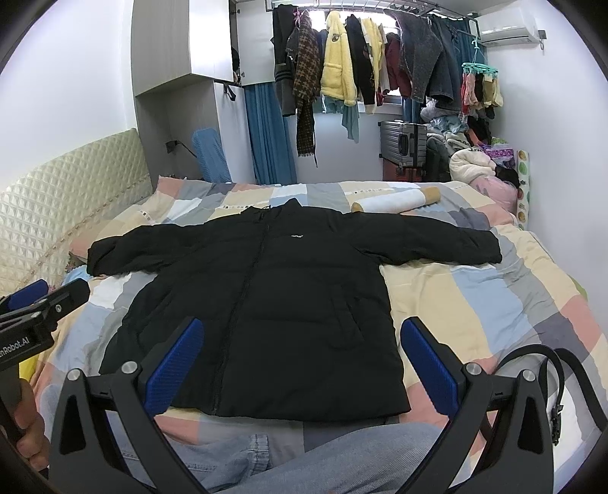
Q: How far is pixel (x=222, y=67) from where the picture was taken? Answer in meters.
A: Maybe 1.324 m.
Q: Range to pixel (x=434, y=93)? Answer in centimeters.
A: About 118.0 cm.
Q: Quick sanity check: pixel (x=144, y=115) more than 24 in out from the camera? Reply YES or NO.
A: YES
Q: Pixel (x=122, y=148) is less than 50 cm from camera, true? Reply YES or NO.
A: NO
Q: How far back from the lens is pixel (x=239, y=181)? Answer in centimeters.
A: Maybe 195.6 cm.
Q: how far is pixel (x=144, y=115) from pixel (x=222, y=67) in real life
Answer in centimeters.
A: Best guess: 70.9 cm.
